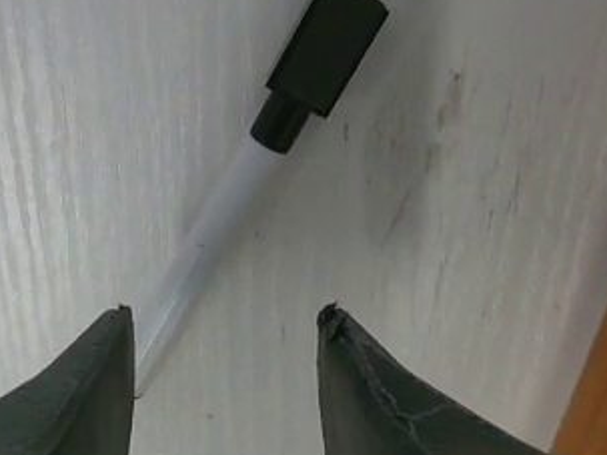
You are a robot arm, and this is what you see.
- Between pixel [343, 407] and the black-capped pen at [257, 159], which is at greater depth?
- the black-capped pen at [257, 159]
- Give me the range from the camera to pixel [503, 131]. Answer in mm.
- about 160 mm
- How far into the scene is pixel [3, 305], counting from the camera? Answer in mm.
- about 173 mm
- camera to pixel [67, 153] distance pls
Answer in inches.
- about 6.3 in
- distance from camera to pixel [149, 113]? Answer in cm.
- about 15.7 cm
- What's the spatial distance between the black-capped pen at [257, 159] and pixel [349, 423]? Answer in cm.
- about 7.1 cm
